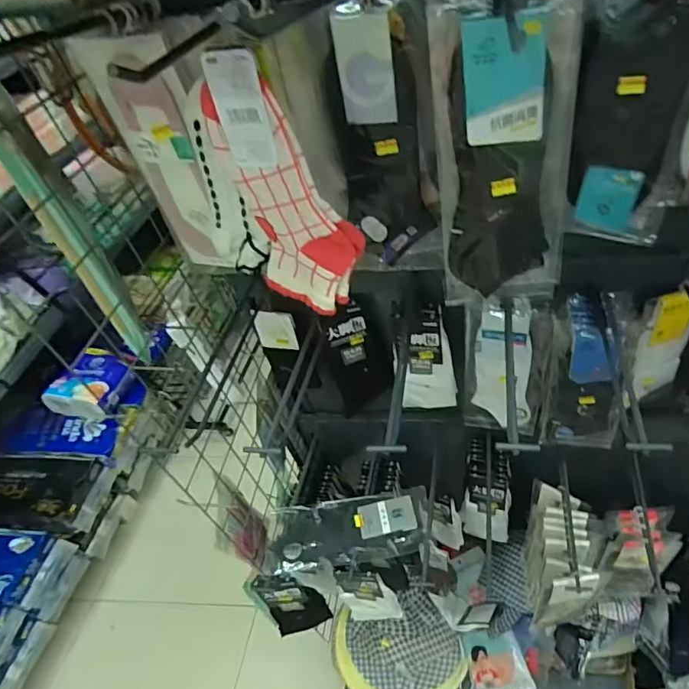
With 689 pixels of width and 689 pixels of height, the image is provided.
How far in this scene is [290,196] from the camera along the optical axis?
18.43 inches

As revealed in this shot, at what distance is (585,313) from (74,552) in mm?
1859

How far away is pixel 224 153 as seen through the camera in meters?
0.47

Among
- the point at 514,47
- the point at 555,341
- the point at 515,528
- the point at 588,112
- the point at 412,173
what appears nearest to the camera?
the point at 514,47

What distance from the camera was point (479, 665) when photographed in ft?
3.66

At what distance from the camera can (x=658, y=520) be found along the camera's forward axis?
710mm

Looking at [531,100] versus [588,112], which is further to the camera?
[588,112]

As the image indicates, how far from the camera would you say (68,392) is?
2037 mm

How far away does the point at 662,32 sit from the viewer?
15.98 inches

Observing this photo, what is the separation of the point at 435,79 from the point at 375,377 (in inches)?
19.40

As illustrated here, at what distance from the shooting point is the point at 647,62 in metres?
0.42

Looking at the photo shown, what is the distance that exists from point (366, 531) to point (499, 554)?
0.44 meters

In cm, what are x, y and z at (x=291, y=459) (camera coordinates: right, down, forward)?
(-10.3, 25.8, 104.7)

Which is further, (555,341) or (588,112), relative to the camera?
(555,341)

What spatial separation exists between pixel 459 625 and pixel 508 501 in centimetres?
49.1

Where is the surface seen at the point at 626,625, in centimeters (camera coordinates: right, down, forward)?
(67.1, 66.7, 95.0)

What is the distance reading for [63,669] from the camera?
1732 mm

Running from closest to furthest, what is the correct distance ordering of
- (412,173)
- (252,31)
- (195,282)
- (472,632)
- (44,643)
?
(252,31), (412,173), (195,282), (472,632), (44,643)

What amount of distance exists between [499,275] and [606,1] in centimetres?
23.7

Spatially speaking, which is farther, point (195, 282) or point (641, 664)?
point (641, 664)

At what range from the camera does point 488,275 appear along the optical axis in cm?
52.0

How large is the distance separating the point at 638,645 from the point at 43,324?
2.27m

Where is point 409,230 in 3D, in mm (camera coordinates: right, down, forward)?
(84, -128, 588)
